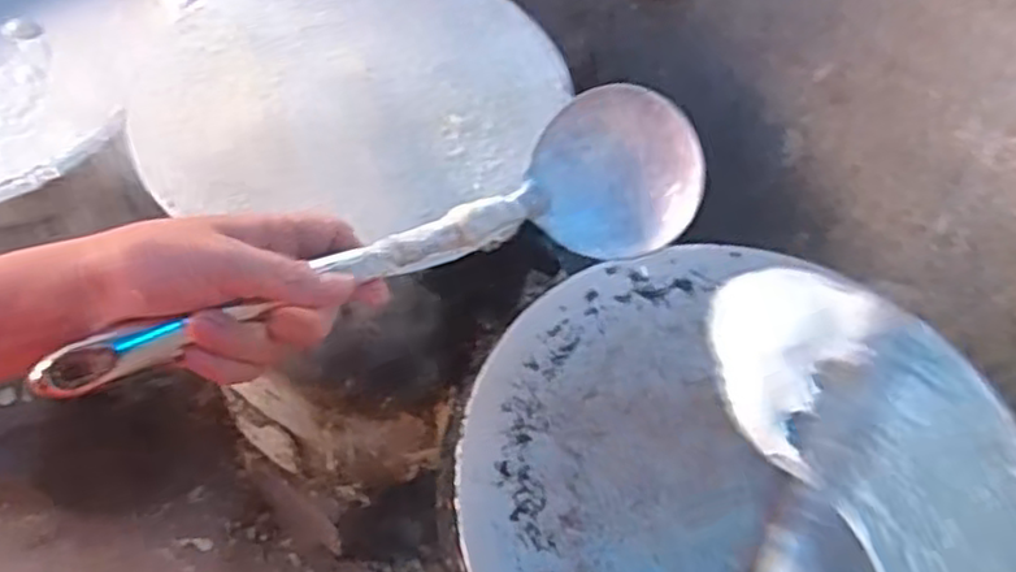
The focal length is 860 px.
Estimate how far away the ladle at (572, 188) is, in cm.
42.6
